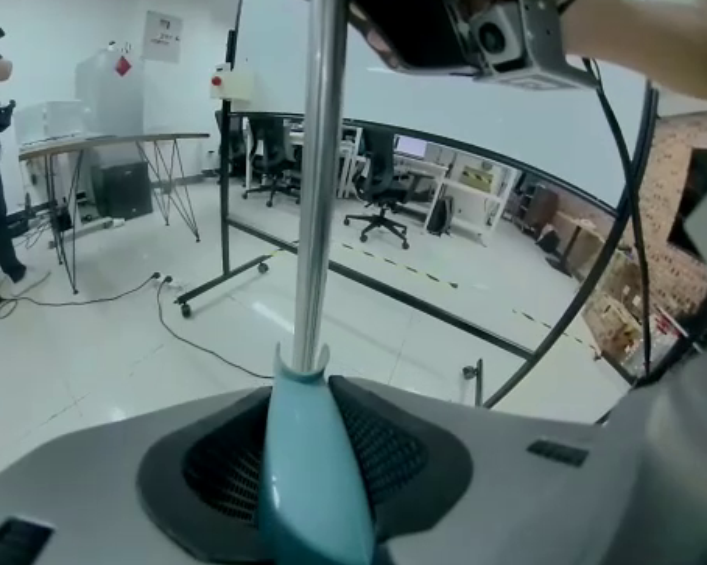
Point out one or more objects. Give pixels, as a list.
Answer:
- teal sleeve (309, 497)
- metal pole (312, 168)

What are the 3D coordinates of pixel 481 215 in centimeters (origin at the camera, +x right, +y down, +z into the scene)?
(206.6, -102.0, 357.1)

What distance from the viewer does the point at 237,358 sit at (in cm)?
78.7

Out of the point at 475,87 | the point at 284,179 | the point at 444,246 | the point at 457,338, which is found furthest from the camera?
the point at 284,179

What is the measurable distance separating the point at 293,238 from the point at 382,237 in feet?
2.85

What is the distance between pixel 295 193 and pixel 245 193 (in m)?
0.63

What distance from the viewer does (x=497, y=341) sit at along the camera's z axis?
647 millimetres

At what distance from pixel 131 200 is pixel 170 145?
1.26 metres

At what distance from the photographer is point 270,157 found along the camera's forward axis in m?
2.08

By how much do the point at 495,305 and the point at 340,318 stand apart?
121.5cm

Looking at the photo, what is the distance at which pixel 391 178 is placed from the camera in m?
1.79

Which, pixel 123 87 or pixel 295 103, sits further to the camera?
pixel 123 87

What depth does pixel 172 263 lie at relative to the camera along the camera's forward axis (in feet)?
3.63

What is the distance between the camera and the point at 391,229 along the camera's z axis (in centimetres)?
212.0

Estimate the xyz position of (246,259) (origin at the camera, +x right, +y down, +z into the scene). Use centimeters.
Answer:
(-66.3, -14.5, 136.1)

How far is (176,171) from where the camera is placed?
2.23 metres

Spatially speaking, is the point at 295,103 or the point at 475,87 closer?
the point at 475,87

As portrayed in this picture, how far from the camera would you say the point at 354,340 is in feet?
3.44
